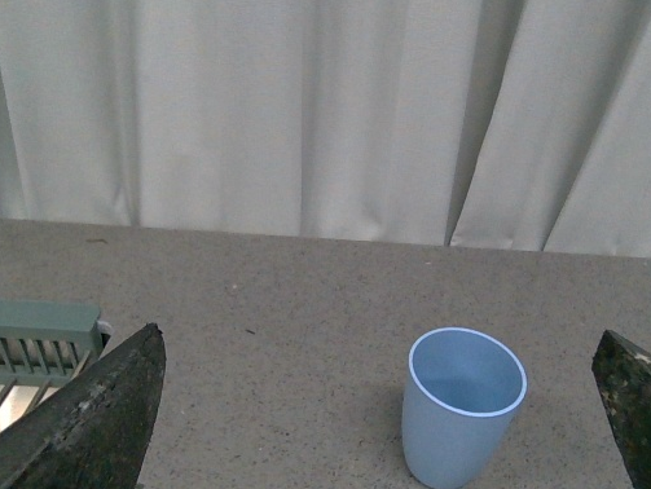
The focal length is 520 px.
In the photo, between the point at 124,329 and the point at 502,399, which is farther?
the point at 124,329

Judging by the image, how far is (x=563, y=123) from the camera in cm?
59.4

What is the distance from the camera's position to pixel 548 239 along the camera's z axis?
667 millimetres

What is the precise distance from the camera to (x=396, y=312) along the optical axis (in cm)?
55.1

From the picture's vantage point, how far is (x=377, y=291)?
580mm

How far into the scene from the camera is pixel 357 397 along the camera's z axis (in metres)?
0.450

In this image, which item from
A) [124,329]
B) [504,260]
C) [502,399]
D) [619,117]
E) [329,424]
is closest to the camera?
[502,399]

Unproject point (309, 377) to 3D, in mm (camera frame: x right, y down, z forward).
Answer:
(-14, 120, 466)

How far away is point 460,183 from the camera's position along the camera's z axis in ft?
2.098

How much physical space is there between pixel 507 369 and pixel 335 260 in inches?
11.79

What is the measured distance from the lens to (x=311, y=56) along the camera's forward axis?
0.559 meters

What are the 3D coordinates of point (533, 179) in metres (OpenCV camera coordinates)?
(0.254, -0.080, 0.628)

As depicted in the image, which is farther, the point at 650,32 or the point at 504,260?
the point at 504,260

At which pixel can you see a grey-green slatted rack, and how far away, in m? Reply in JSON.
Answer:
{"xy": [4, 339], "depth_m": 0.468}

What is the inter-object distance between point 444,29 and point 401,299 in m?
0.288

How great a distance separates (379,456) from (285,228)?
13.24 inches

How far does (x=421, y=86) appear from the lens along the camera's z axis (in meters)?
0.564

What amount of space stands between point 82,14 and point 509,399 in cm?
55.1
